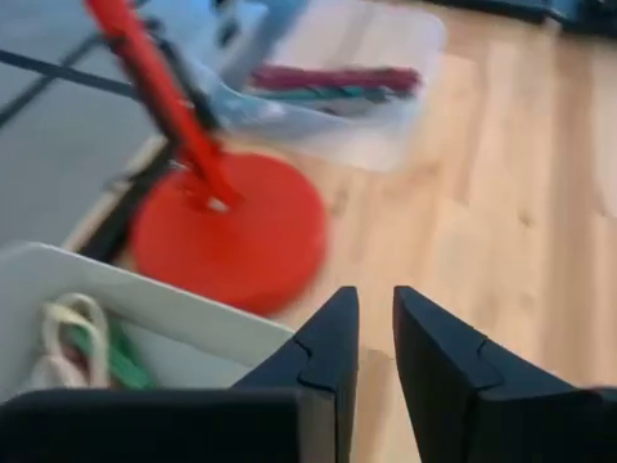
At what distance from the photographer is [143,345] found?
0.292 meters

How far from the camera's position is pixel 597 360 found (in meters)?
0.272

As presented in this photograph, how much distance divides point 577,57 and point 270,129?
1.226 ft

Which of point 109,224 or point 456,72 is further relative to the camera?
point 456,72

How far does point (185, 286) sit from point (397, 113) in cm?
26.3

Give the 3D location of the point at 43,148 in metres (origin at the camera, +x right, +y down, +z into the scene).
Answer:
(-1.023, -0.321, 1.681)

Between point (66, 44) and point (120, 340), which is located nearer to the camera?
point (120, 340)

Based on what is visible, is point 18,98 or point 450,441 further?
point 18,98

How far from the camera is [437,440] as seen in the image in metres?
0.072

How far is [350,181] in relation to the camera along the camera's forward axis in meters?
0.372

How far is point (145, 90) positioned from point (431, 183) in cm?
24.1

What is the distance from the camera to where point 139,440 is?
0.037 metres

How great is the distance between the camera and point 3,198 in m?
1.543

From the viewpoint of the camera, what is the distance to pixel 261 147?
0.400 meters

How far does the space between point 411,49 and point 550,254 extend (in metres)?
0.291

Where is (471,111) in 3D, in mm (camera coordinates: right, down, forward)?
(168, -124, 418)

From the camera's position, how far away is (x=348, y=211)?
0.353 metres
